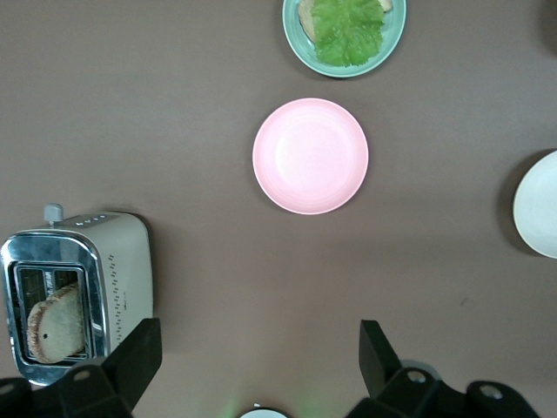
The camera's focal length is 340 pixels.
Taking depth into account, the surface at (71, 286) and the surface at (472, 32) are 75.8 centimetres apart.
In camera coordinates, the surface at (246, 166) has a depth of 62.0 centimetres.
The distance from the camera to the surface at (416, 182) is 60.9 centimetres.
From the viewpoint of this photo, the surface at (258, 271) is 65.3 centimetres away.
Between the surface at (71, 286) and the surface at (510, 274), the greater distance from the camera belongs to the surface at (510, 274).
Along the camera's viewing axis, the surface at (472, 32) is 56.1 centimetres out.
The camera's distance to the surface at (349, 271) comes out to 64.4 centimetres.
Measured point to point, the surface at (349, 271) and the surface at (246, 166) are 27.6 centimetres apart.
